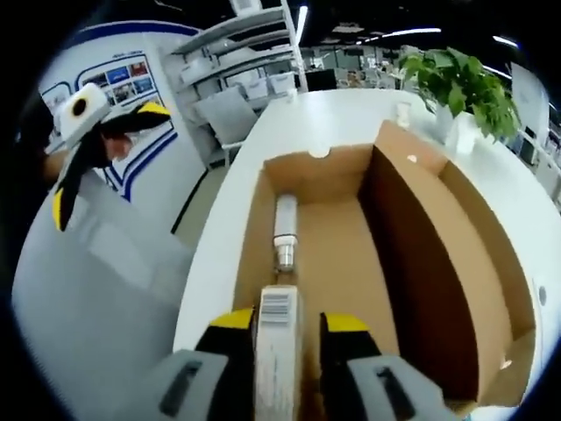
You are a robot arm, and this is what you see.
The barcode label at <278, 305> appears at a camera distance of 12.8 centimeters.
Judging by eye, the lid at <421, 263> is 13.0 centimeters from the camera.
Between pixel <302, 112> and pixel <358, 98>, the greater distance from the camera belongs to pixel <358, 98>.
Straight-line distance, the lid at <421, 263> to the barcode label at <278, 305>: 12.7 centimeters.
Measured from the camera, pixel <330, 78> is 188.5 centimeters away.
The additional distance from the camera to pixel <228, 176>, beyond pixel <409, 230>, is 26.9 centimeters.
The distance separating pixel <330, 78> and pixel <349, 133> is roughly 229.2 centimeters.
In this image, the depth of pixel <349, 133> is roughly 45.8 centimeters.
